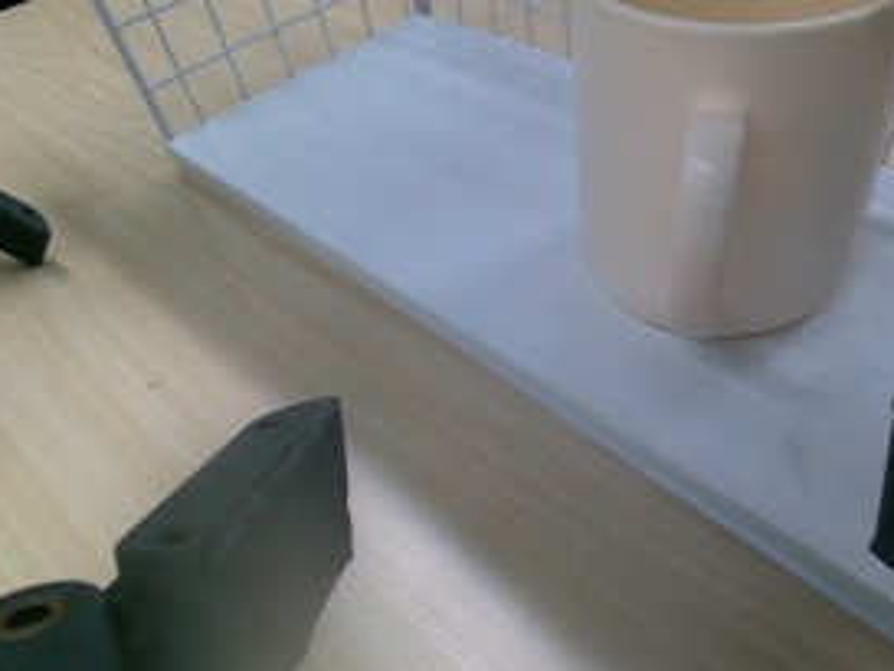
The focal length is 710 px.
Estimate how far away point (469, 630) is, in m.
0.175
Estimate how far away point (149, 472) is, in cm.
21.5
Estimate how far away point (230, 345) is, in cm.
24.8
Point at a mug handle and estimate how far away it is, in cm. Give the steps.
Pixel: (715, 139)
Opposite edges: (676, 218), (728, 226)
Size in pixels = √((728 − 676)² + (226 − 218)²) = 53 px
True size ≈ 1.2 cm
Depth = focal length × true size ÷ size in pixels = 710 × 1.2 ÷ 53 = 16.1 cm
